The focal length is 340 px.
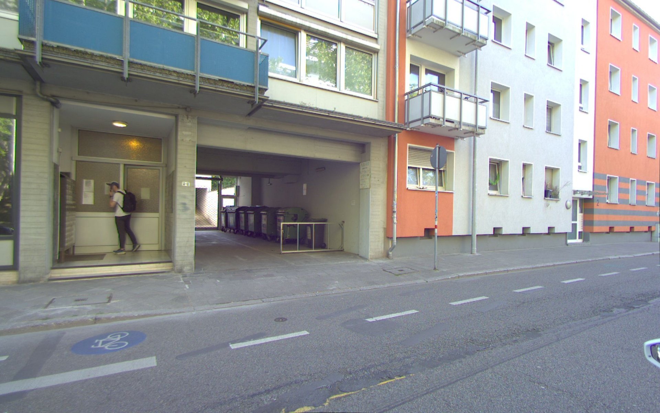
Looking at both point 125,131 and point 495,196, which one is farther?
point 495,196

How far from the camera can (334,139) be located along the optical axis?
10.1 metres

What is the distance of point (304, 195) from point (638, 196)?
64.9 ft

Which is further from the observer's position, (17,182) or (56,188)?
(56,188)

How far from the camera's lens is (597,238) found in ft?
57.5

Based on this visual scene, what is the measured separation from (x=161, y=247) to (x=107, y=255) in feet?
4.15

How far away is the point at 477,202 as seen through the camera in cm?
1239

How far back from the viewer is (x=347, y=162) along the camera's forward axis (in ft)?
37.4

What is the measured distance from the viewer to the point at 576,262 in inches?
428

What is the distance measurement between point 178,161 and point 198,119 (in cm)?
124

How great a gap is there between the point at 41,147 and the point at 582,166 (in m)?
20.3

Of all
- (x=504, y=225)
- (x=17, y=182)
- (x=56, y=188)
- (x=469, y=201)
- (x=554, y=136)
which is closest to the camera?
(x=17, y=182)

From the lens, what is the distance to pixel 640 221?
65.5ft

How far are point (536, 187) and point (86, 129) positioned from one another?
15969 millimetres

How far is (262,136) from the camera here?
8.96 m

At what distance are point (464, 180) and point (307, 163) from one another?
613 centimetres

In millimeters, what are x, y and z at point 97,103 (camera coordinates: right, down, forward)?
(-4787, -2055, 6879)

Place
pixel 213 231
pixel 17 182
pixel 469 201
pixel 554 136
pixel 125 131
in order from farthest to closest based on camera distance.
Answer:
pixel 213 231 → pixel 554 136 → pixel 469 201 → pixel 125 131 → pixel 17 182

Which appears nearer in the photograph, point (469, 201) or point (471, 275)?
point (471, 275)

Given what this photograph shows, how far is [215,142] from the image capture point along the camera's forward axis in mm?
8292

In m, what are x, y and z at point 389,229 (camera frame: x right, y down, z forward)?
(1.74, 0.60, 10.26)

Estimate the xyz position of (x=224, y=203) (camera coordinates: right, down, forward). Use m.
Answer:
(-6.80, -0.32, 21.32)

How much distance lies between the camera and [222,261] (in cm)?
850
